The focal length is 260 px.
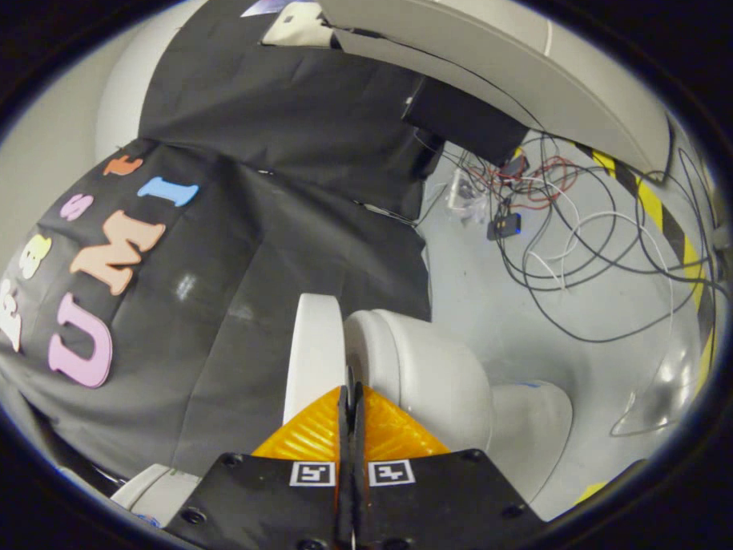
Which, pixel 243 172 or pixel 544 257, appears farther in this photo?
pixel 243 172

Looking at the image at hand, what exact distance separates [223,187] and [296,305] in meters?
0.766

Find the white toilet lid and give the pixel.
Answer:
(315, 349)

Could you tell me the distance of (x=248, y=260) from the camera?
2.887 feet

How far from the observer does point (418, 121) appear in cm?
65.3

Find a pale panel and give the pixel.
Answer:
[517, 60]

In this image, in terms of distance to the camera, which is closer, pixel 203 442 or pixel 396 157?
pixel 203 442

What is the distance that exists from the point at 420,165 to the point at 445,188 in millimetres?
258

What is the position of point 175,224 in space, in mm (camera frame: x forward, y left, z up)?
(811, 742, 237)

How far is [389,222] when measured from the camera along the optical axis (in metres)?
1.286

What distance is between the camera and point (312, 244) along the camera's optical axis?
1.037 metres

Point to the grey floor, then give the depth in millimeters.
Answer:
(477, 301), 694 millimeters

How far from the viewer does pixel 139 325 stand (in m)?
0.569

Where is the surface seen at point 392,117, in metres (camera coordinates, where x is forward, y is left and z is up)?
(0.987, -0.124, 0.822)

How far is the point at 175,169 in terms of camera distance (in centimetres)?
98.4

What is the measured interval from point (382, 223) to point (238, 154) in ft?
2.932

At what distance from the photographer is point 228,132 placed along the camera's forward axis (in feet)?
3.431

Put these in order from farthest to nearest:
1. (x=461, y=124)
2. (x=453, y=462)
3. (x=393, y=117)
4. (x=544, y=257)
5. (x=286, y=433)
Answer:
(x=393, y=117) > (x=461, y=124) > (x=544, y=257) > (x=286, y=433) > (x=453, y=462)

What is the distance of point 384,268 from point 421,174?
68.0 centimetres

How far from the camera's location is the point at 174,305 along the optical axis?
662 millimetres
